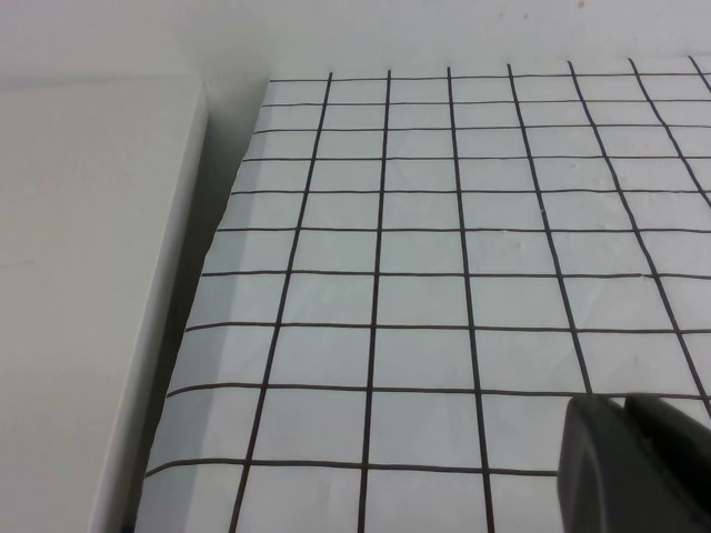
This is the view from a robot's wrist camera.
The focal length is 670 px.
Prompt: Along the viewing direction, how far away is the white raised ledge at (90,289)? Give it in millimetres. Just the number.
Response: 378

Prompt: Along the viewing direction, how far away is point (642,81)? Give it in millimetres. Just the number.
Response: 523

Prompt: Along the viewing direction, how far away is point (592,460)? Give it in millimetres. Just the number.
Response: 93

Prompt: Along the viewing direction, how far away is point (314,376)? Give it in millimetres. Just the number.
Response: 320

Prompt: Along the viewing direction, how far away is point (529,229)? Give it in millimetres. Just the number.
Response: 394

Prompt: Along the viewing direction, how far away is point (272,450)? Give it in millimetres. Just the number.
Response: 290

Prompt: Range to point (647,310)? Give it in millimetres. Just the number.
Response: 339

